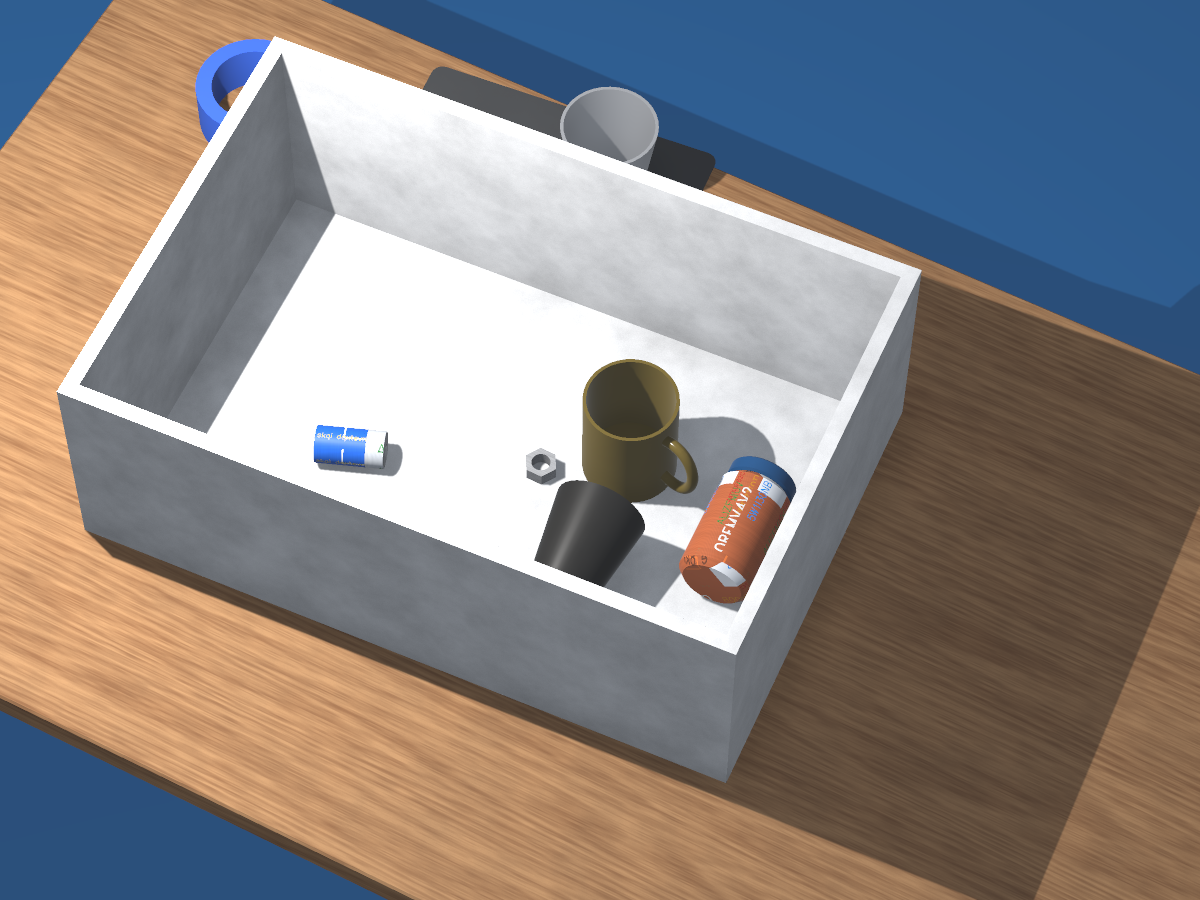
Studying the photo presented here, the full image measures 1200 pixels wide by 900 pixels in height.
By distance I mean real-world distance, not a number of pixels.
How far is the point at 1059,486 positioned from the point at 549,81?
1.56m

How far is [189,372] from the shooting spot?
3444 mm

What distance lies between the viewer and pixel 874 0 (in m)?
4.89

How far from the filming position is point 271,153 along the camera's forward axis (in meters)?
3.44

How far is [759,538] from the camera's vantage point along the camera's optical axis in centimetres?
330.6

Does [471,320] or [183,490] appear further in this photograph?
[471,320]

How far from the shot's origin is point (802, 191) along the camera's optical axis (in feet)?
15.53

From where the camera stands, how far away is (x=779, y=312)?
11.062 ft

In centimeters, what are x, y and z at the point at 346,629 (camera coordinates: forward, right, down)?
(331.5, -21.5, 15.2)

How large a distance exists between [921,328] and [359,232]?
1.686ft

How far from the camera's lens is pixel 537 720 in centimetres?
327.8

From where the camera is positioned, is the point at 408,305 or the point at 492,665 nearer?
the point at 492,665

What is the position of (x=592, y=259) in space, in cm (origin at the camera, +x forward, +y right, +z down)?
(342.8, -0.7, -16.7)

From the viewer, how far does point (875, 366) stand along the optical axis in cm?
320.6

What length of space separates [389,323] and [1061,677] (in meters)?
0.68

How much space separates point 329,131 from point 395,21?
4.751 ft
